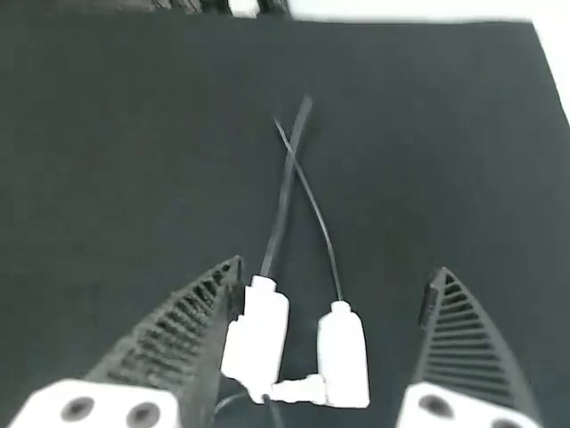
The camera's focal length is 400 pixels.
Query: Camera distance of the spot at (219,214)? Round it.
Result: 0.25 m
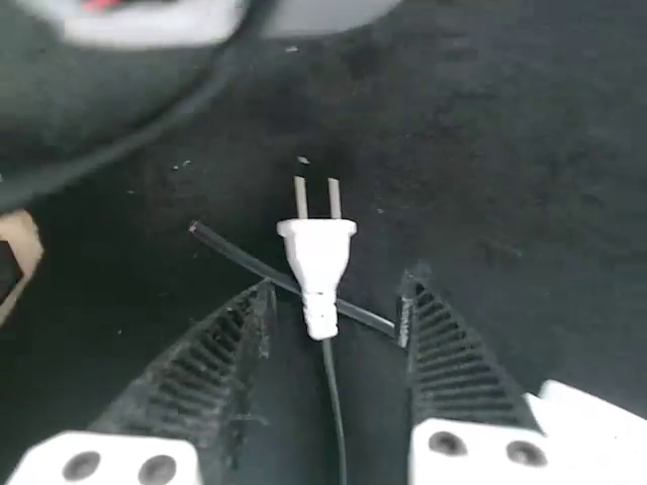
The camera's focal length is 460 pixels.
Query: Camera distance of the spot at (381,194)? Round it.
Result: 0.17 m
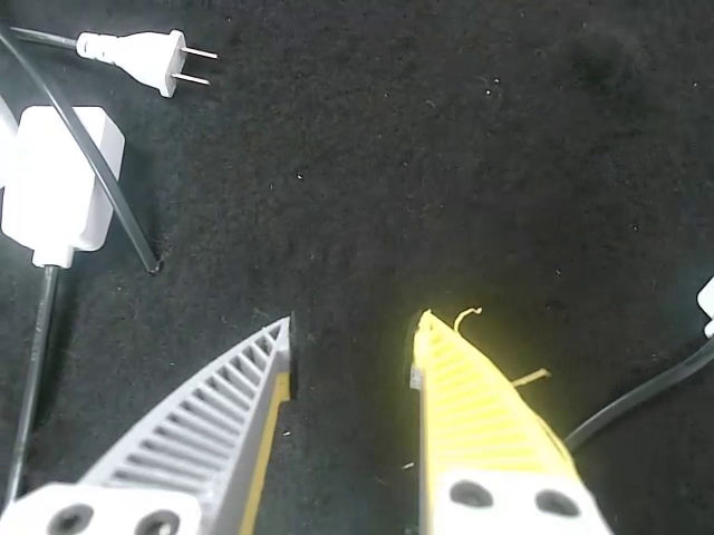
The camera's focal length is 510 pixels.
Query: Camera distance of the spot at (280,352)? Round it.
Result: 0.12 m
